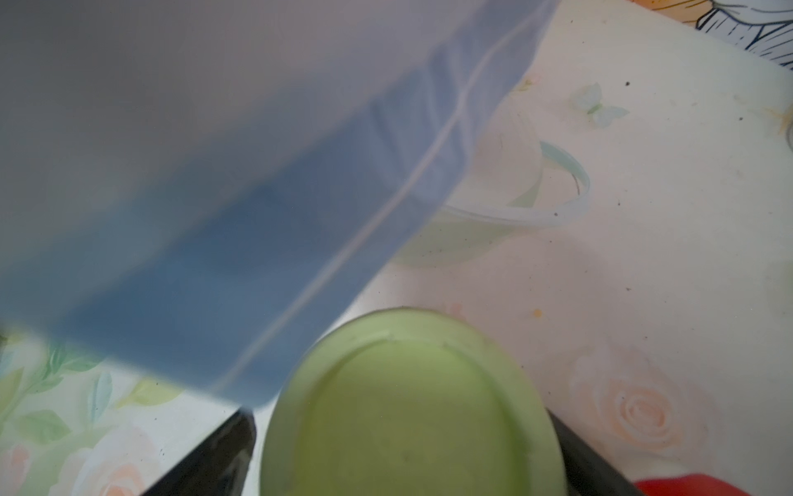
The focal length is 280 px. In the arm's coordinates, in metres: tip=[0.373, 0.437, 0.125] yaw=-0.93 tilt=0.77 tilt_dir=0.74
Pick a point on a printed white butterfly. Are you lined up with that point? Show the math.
Printed white butterfly: pixel (604, 114)
Where the gripper would land if lowered straight down: (405, 383)
Error right in the image ~ 0.177 m
Error up in the image ~ 0.209 m
Image right, in the arm's axes = (cos(yaw), sin(yaw)) = (cos(-0.93), sin(-0.93)) = (0.598, -0.802)
Image up, in the arm's axes = (-sin(yaw), cos(yaw)) = (0.802, 0.598)
Move = error right * image right + error up * image up = 0.177 * (0.598, -0.802) + 0.209 * (0.802, 0.598) = (0.273, -0.017) m
Target = tip + move = (0.373, 0.437) + (0.273, -0.017) = (0.646, 0.420) m
Length of the move = sqrt(0.273**2 + (-0.017)**2) = 0.274 m
Lined up (within 0.02 m)? 0.274 >= 0.02, so no
